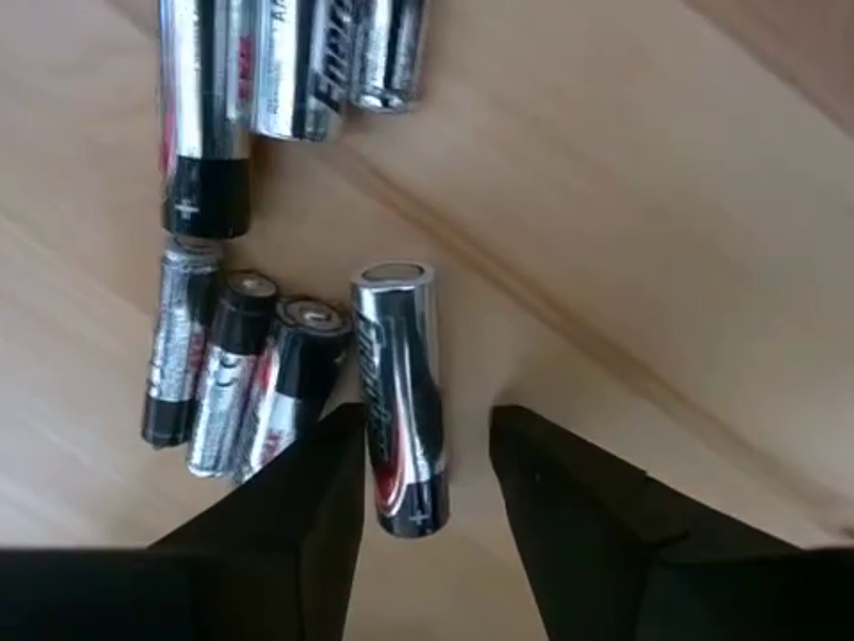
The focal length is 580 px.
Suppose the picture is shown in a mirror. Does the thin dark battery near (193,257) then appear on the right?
Yes.
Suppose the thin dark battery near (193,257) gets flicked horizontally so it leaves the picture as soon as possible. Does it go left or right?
Left.
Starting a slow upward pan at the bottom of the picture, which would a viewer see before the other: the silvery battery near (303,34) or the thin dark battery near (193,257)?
The thin dark battery.
